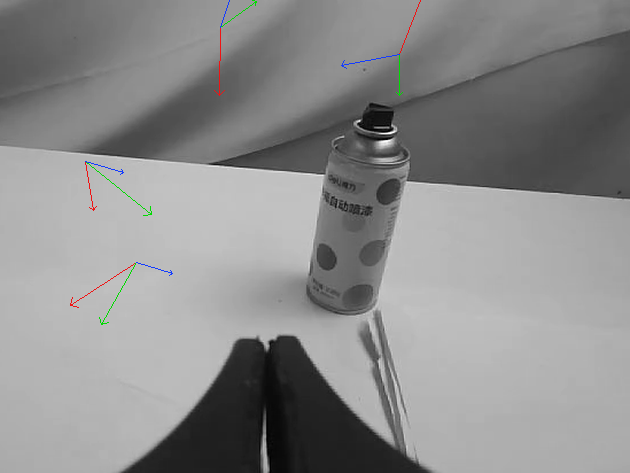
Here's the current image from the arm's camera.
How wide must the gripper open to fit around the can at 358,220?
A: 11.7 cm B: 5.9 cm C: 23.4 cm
B
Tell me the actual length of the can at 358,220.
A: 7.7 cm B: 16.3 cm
B
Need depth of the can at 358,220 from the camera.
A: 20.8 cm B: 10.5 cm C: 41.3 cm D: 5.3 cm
C
